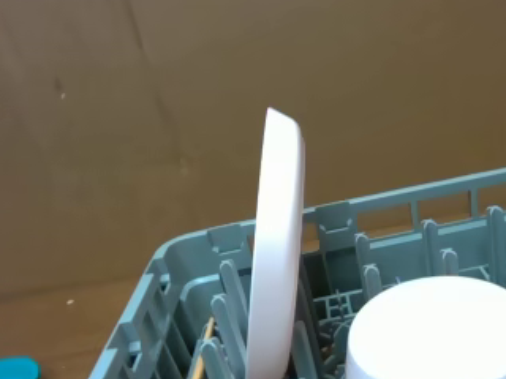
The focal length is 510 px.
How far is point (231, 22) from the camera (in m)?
0.53
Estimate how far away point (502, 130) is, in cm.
59.2
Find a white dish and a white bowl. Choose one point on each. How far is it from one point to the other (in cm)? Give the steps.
White dish: at (280, 176), depth ≈ 25.9 cm
White bowl: at (449, 376), depth ≈ 24.1 cm
Gap in the image plane ≈ 12.6 cm
Depth gap = 25.9 - 24.1 = 1.8 cm
Distance = √(gap in the image plane² + depth gap²) = √(12.6² + 1.8²) = 12.7 cm
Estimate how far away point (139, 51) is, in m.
0.54
